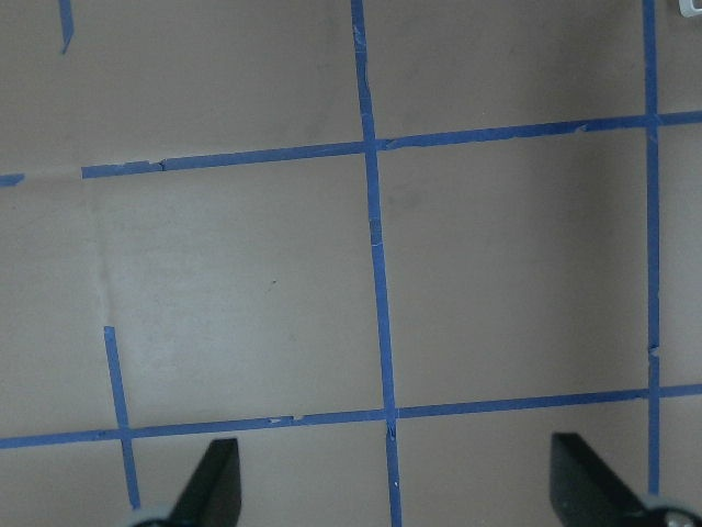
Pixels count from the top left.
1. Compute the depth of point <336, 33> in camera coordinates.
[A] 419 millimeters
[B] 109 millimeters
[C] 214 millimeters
[A] 419 millimeters
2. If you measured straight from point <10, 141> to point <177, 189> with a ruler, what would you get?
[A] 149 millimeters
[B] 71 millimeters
[A] 149 millimeters
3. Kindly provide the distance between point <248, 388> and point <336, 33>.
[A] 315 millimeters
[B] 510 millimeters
[A] 315 millimeters
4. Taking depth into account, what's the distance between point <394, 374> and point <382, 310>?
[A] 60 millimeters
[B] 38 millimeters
[A] 60 millimeters
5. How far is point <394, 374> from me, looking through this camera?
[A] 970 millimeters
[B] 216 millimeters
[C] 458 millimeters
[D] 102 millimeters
[C] 458 millimeters
